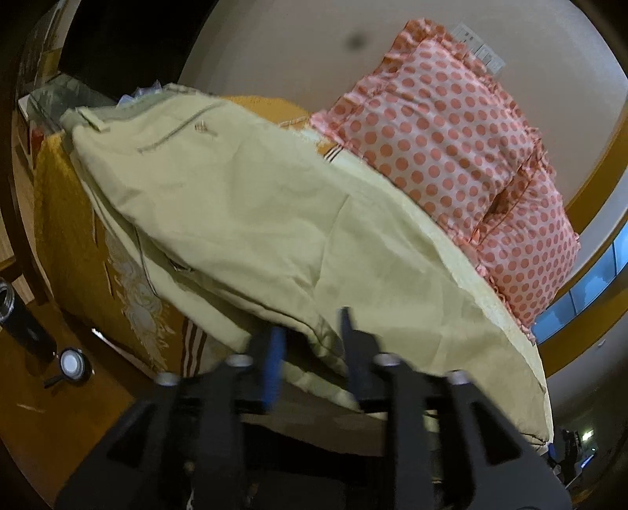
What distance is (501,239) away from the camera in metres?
0.514

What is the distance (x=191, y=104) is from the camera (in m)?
0.183

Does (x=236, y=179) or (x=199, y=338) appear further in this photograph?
(x=236, y=179)

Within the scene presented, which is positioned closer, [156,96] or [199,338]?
[199,338]

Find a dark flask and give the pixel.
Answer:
[20, 318]

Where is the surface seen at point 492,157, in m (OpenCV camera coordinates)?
(0.443, -0.248, 0.437)

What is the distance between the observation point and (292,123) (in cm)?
40.4

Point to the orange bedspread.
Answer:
[67,235]

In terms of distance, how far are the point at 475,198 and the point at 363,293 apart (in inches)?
19.67

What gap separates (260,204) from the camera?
0.554 ft

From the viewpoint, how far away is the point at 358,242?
20.7cm

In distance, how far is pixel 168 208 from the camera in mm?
109

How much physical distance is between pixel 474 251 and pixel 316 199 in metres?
0.484

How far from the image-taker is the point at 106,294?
0.173 metres

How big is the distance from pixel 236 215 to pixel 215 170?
1.74 inches

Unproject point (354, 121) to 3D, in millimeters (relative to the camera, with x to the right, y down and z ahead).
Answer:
(90, -303, 467)

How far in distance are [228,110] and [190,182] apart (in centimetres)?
11.8

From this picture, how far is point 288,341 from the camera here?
0.112m
